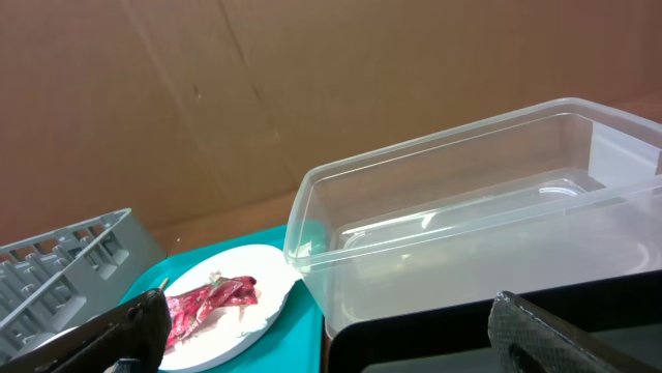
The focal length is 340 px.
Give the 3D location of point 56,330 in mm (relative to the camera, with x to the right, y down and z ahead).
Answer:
(-315, 168, 386)

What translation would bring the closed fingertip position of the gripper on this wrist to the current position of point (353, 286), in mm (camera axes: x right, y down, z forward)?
(21, 48, 179)

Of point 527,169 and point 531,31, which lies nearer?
point 527,169

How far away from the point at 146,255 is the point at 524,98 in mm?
678

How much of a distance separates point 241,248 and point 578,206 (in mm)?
390

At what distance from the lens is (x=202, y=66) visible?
0.56 m

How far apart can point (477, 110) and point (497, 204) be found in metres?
0.23

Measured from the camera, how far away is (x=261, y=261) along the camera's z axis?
438 millimetres

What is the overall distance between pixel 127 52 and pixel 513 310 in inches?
25.93

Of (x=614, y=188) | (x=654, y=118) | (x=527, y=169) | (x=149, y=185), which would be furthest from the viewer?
(x=149, y=185)

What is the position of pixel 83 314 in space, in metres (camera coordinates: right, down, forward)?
(-0.305, 0.161, 0.414)

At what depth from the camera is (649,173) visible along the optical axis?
11.07 inches

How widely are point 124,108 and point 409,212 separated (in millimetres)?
529

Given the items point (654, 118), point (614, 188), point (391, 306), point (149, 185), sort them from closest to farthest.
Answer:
point (614, 188), point (391, 306), point (654, 118), point (149, 185)

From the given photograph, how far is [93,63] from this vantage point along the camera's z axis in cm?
56.7

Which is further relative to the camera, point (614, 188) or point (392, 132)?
point (392, 132)

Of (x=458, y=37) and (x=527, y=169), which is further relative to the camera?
(x=458, y=37)

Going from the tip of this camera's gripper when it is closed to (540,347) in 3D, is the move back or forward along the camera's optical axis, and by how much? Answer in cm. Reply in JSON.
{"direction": "back", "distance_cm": 2.2}

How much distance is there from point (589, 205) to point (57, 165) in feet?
2.75

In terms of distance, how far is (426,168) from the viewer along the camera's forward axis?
416 mm

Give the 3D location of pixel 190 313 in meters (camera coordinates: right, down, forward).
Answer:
(-0.150, 0.140, 0.365)

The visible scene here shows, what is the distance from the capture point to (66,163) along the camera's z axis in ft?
2.15

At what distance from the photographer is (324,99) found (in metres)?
0.58

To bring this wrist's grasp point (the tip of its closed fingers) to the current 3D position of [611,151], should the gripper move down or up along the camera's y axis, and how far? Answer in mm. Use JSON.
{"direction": "up", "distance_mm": 67}

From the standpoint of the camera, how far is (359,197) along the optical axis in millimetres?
434

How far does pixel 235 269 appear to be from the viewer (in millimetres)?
445

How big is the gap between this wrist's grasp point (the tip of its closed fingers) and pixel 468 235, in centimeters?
17.9
